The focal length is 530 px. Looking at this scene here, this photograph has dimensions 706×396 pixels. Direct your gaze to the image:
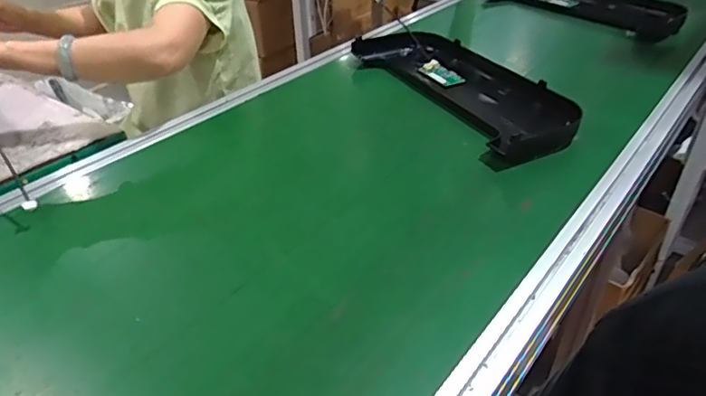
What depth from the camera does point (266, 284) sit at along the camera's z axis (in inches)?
23.50

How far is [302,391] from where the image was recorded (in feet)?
1.58

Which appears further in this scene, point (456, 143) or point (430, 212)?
point (456, 143)

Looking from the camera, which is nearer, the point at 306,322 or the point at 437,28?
the point at 306,322

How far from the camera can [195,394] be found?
0.48 meters

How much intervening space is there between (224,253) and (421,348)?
27.2 cm

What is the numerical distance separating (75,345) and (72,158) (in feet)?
1.25

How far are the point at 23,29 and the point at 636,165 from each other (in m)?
1.16

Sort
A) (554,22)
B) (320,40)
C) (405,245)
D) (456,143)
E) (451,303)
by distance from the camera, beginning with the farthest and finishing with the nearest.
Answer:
1. (320,40)
2. (554,22)
3. (456,143)
4. (405,245)
5. (451,303)

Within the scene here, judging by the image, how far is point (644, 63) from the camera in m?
1.21

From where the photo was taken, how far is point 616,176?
760mm

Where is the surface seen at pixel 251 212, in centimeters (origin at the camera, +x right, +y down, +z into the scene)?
(-14.5, 2.0, 75.3)

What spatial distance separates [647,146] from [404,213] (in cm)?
45.0

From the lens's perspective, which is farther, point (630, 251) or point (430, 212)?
point (630, 251)

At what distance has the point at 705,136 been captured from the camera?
1.28 meters

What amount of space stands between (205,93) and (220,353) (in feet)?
2.21

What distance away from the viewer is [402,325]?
0.54m

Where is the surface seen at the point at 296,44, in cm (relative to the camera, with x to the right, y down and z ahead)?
(-24.3, -65.8, 227.1)

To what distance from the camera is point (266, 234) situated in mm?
712

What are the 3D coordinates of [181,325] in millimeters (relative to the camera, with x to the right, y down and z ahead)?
(-175, 130, 542)

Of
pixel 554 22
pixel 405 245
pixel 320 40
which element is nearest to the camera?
pixel 405 245

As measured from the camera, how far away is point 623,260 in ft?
4.02

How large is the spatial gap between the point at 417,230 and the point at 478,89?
441 millimetres
